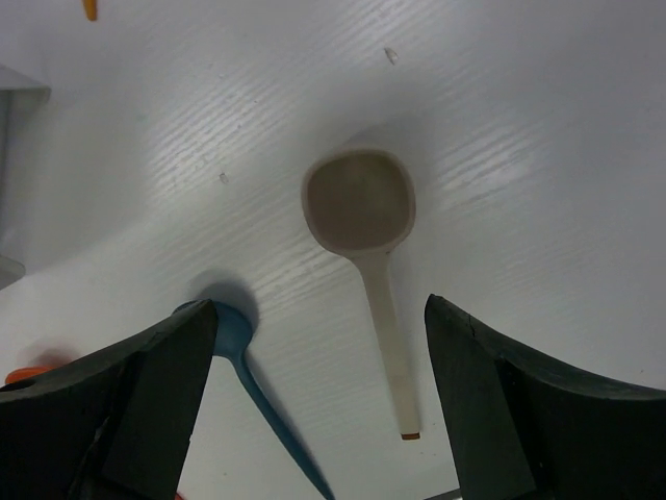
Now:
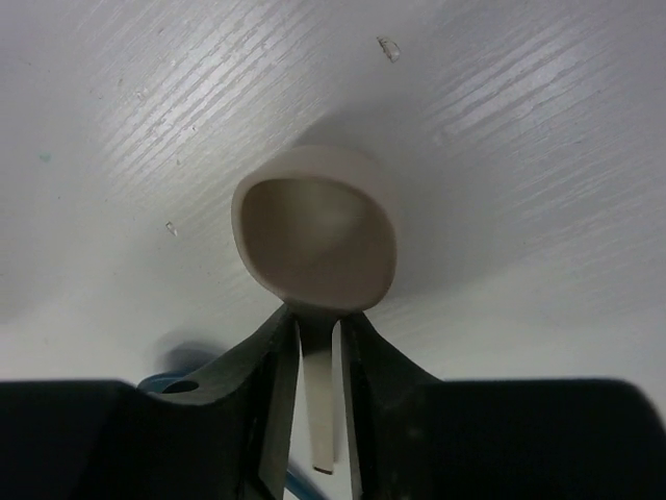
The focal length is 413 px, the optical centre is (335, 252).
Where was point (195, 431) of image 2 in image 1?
on the gripper
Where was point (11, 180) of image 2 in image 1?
[108, 135]
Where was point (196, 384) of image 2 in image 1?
on the gripper
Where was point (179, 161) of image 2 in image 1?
[240, 125]
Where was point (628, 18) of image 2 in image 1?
[531, 48]
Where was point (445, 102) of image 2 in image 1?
[425, 93]
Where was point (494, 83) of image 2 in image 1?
[456, 82]
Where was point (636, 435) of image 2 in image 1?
on the gripper
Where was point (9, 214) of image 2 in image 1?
[97, 162]
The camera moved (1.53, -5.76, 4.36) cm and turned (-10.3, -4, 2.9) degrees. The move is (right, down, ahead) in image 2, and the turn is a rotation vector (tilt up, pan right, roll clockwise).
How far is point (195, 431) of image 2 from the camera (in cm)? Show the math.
In image 1: it moves with the camera, so can't triangulate
Depth ≈ 4.6 cm
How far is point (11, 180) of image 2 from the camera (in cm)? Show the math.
In image 1: (108, 135)
Lens distortion: small
With the camera's turn undone = (108, 135) rotated by (10.3, 4, -2.9) degrees = (123, 67)
Shift in y = 67 − 180 = -113 px
Pixels from centre = 67 − 252 = -185 px
Depth = (focal length × move down − pixels from centre × move ahead) / shift = (413 × (-5.76) − (-185) × 4.36) / (-113) = (-2378.88 − (-806.6)) / (-113) = -1572.28 / (-113) = 13.9 cm
